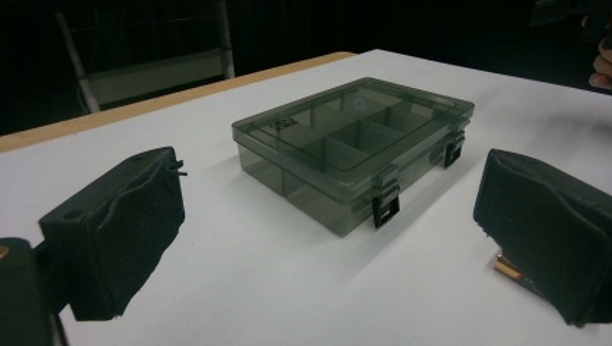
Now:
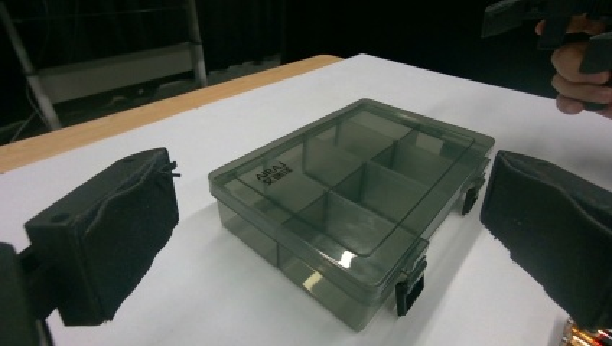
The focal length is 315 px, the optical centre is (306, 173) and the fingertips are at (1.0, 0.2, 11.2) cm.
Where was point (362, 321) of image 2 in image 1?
[344, 225]
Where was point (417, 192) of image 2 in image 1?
[395, 137]
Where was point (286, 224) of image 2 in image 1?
[291, 154]
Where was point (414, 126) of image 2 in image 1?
[408, 97]
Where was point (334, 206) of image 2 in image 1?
[329, 146]
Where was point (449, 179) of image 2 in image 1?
[424, 130]
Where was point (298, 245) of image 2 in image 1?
[297, 166]
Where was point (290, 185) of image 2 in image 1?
[296, 132]
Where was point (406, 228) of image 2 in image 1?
[380, 158]
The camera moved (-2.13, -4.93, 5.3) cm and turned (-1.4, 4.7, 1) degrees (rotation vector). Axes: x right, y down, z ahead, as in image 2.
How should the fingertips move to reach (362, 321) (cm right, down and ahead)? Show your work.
Match in image 1: (344, 225)
Lens distortion: small
Corrected for the turn = (344, 225) rotated by (1.4, -4.7, -1) degrees = (319, 216)
Parallax in y = 216 - 321 = -105 px
Pixels from centre = 216 - 173 = 43 px
Depth = (focal length · move down - pixels from centre · move ahead) / parallax = (315 · (-4.93) - 43 · 5.3) / (-105) = (-1552.95 - 227.9) / (-105) = -1780.85 / (-105) = 17.0 cm
Right of the camera = (x - centre x) · depth / focal length = (362 - 306) · 17.0 / 315 = 3.0 cm
Down from the camera = (y - centre y) · depth / focal length = (321 - 173) · 17.0 / 315 = 8.0 cm
Offset = (right, down, depth) - fingertips = (3.0, 8.0, 17.0) - (1.0, 0.2, 11.2) = (2.0, 7.8, 5.8) cm
Would the fingertips close on that exact spot? no
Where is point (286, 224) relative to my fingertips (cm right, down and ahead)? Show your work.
Match in image 1: (291, 154)
Lens distortion: small
Corrected for the turn = (291, 154) rotated by (1.4, -4.7, -1) degrees = (264, 147)
Parallax in y = 147 - 224 = -77 px
Pixels from centre = 147 - 173 = -26 px
Depth = (focal length · move down - pixels from centre · move ahead) / parallax = (315 · (-4.93) - (-26) · 5.3) / (-77) = (-1552.95 - (-137.8)) / (-77) = -1415.15 / (-77) = 18.4 cm
Right of the camera = (x - centre x) · depth / focal length = (286 - 306) · 18.4 / 315 = -1.2 cm
Down from the camera = (y - centre y) · depth / focal length = (224 - 173) · 18.4 / 315 = 3.0 cm
Offset = (right, down, depth) - fingertips = (-1.2, 3.0, 18.4) - (1.0, 0.2, 11.2) = (-2.2, 2.8, 7.2) cm
Would the fingertips close on that exact spot? no
